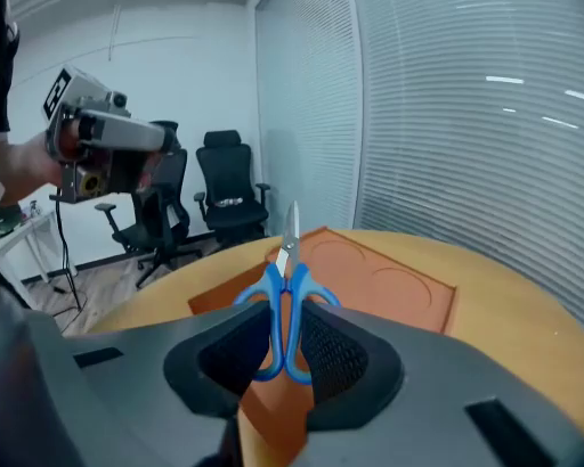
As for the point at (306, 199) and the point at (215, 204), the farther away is the point at (215, 204).
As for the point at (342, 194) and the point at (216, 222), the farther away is the point at (216, 222).
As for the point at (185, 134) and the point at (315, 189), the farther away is the point at (185, 134).
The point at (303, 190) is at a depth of 107.9cm.
